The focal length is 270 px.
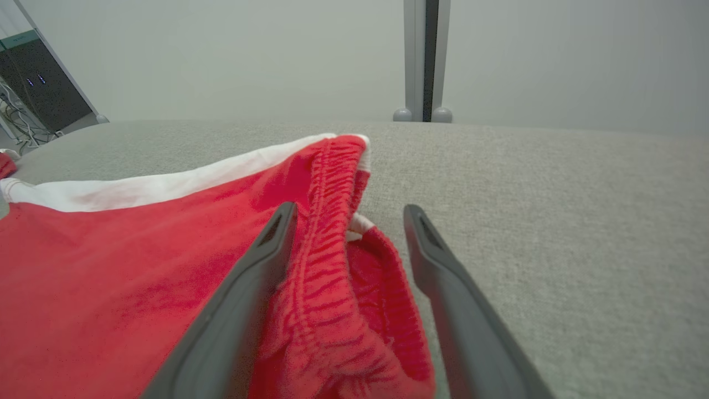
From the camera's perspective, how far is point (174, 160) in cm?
26.9

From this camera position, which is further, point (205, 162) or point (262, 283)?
point (205, 162)

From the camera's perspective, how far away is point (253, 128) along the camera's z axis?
318mm

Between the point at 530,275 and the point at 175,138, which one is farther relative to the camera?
the point at 175,138

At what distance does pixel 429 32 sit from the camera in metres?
0.464

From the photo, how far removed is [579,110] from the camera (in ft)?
1.484

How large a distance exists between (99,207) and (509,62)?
1.837 feet

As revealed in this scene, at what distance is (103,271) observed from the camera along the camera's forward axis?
13.6 centimetres

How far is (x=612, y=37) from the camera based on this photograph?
0.377m

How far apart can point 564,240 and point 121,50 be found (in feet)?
3.055

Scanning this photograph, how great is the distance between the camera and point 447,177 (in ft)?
0.616

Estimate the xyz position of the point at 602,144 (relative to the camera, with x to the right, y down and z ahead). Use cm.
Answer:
(19.5, -4.0, 20.5)

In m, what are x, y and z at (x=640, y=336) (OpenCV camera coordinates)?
(0.112, 0.054, 0.098)

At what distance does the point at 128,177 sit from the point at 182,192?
12.1 cm

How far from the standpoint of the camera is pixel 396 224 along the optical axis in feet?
0.518

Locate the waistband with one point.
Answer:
(332, 221)

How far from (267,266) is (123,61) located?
2.913 ft
